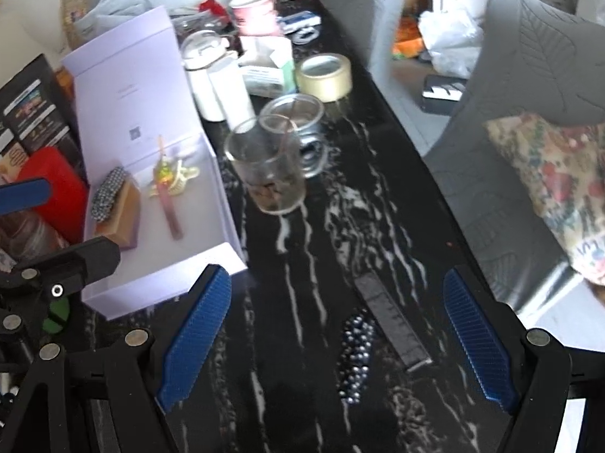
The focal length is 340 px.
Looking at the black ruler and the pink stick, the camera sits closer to the black ruler.
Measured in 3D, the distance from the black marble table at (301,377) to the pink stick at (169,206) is 12.0 inches.
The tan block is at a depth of 16.0 inches.
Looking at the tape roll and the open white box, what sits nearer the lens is the open white box.
